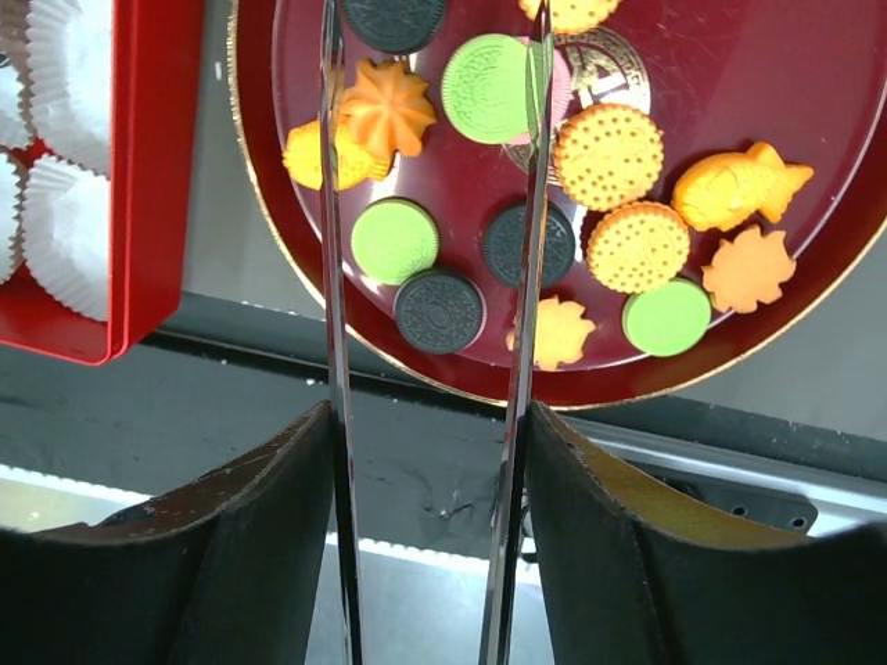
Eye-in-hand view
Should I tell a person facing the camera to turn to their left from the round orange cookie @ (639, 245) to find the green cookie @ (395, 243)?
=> no
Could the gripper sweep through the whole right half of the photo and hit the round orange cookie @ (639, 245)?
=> yes
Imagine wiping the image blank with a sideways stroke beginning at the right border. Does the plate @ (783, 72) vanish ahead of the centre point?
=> yes
